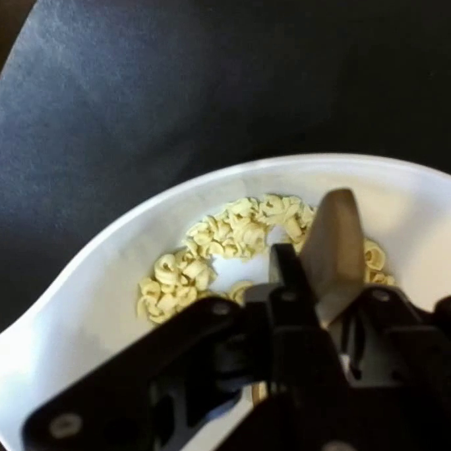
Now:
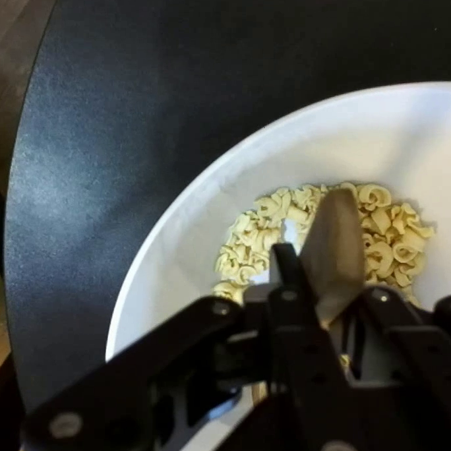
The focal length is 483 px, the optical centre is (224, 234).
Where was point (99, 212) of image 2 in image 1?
[78, 161]
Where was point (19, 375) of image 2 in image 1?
out of view
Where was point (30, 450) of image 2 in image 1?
on the gripper
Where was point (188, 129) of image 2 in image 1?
[193, 103]
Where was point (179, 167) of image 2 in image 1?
[173, 140]
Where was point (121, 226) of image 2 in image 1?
[97, 183]
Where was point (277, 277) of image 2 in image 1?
on the gripper
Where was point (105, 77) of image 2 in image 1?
[120, 21]
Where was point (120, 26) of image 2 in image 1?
out of view
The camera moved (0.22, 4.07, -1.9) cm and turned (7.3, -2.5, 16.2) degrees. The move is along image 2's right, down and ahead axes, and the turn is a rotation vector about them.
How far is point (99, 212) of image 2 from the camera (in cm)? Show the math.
Same point in image 1: (78, 161)
Lens distortion: small
Corrected for the turn = (78, 161) rotated by (-7.3, 2.5, -16.2) degrees = (96, 263)
Shift in y = 263 - 212 = 51 px
Pixels from centre = 263 - 234 = 29 px
Depth = (focal length * move down - pixels from centre * move ahead) / shift = (483 * 4.07 - 29 * (-1.9)) / 51 = (1965.81 - (-55.1)) / 51 = 2020.91 / 51 = 39.6 cm
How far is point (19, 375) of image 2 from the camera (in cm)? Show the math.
Same point in image 1: out of view, so can't triangulate
Depth by eye ~ 40.9 cm
